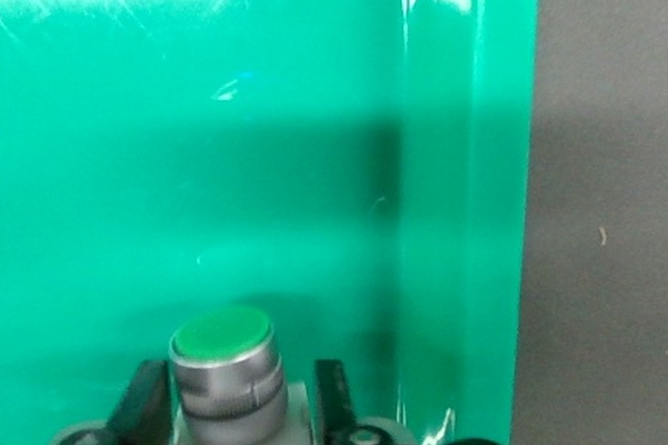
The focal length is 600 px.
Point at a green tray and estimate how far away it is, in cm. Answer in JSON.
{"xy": [126, 76], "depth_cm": 16.1}
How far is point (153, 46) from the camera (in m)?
0.160
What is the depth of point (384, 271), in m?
0.175
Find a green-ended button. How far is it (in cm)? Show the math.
Location: (225, 333)
Edge pixels: (175, 352), (267, 317)
Size in pixels = √((267 − 175)² + (352 − 317)²) = 98 px
Physical size ≈ 2.3 cm
Distance = focal length × physical size ÷ size in pixels = 600 × 2.3 ÷ 98 = 14.1 cm
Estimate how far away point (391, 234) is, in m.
0.172
